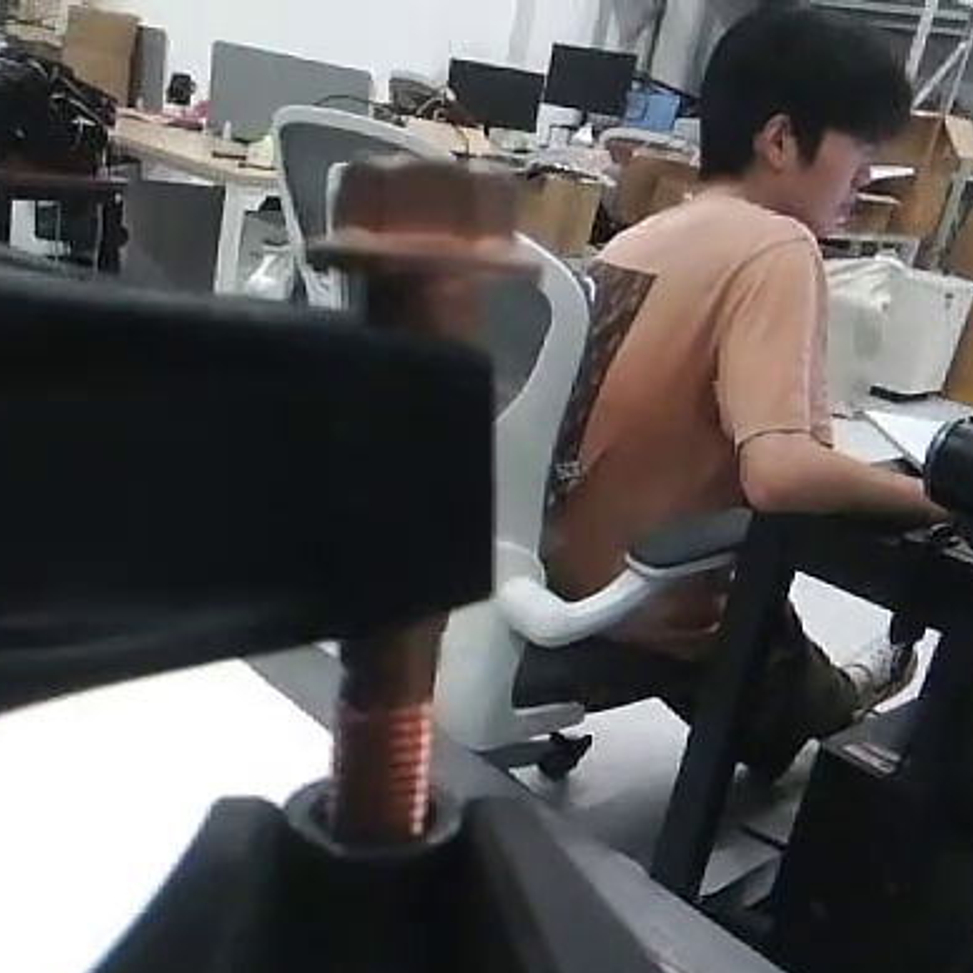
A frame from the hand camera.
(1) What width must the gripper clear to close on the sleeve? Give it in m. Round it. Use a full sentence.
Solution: The real-world width of the sleeve is close to 0.1 m.
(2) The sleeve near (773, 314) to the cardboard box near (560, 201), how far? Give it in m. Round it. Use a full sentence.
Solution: Measured point to point, the sleeve near (773, 314) and the cardboard box near (560, 201) are 2.0 m apart.
